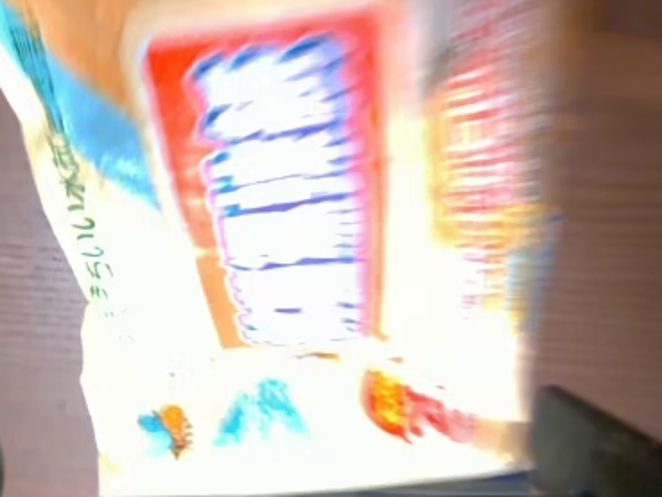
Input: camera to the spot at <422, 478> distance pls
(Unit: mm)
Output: 225 millimetres
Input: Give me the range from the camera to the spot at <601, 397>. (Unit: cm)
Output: 20.6 centimetres
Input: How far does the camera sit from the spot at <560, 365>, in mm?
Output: 198 millimetres
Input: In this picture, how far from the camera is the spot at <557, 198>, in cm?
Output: 16.5 centimetres
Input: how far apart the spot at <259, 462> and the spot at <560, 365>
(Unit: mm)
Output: 110 millimetres
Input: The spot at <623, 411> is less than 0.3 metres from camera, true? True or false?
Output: True
